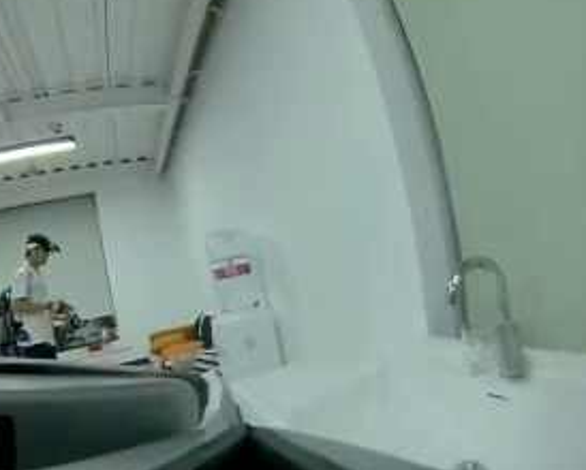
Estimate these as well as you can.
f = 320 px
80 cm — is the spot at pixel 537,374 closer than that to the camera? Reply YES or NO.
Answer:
YES
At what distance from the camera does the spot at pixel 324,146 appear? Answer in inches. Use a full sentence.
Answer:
Measured from the camera, the spot at pixel 324,146 is 45.0 in away.
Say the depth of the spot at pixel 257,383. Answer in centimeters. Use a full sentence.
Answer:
The spot at pixel 257,383 lies at roughly 78.6 cm from the camera.
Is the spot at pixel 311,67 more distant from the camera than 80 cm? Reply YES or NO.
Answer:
YES
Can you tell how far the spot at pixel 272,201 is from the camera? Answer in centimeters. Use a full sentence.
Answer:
Measured from the camera, the spot at pixel 272,201 is 155.4 cm away.
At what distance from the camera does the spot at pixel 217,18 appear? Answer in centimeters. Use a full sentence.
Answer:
The range from the camera to the spot at pixel 217,18 is 190.7 cm.
